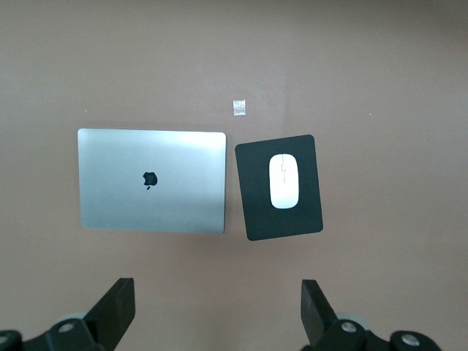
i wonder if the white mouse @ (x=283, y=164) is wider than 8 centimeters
no
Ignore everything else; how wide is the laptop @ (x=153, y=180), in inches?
8.3 inches
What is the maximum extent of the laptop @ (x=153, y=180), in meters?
0.305 meters
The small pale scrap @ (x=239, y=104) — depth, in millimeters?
573 millimeters
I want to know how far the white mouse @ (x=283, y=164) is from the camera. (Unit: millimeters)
585 millimeters
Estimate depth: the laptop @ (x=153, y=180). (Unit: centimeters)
58.4 centimeters
